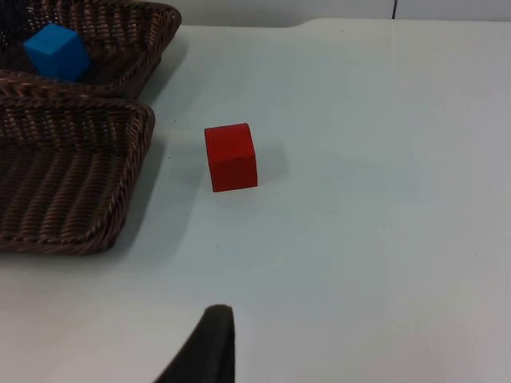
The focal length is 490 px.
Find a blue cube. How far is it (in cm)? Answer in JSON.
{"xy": [56, 52], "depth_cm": 59.1}
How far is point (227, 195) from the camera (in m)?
0.513
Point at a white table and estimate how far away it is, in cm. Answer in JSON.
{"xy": [383, 159], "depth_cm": 53.3}
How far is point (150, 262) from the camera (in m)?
0.464
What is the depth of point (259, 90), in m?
0.627
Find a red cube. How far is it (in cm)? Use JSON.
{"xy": [230, 156], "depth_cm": 47.8}
